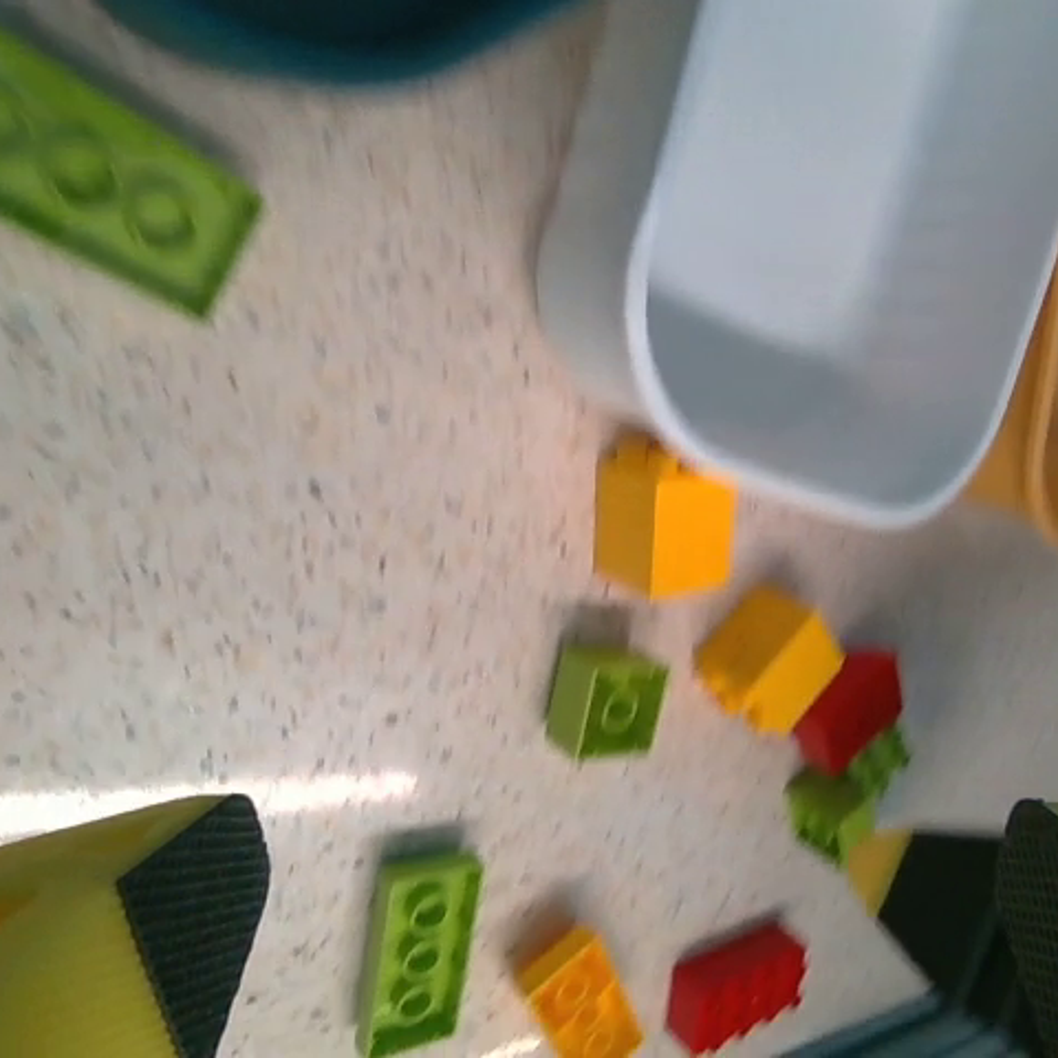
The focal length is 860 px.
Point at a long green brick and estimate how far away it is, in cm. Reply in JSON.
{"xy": [80, 186], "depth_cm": 17.1}
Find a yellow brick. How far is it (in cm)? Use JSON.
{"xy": [664, 519], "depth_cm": 25.5}
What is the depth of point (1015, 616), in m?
0.458
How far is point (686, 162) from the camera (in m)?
0.263
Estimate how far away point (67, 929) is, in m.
0.062
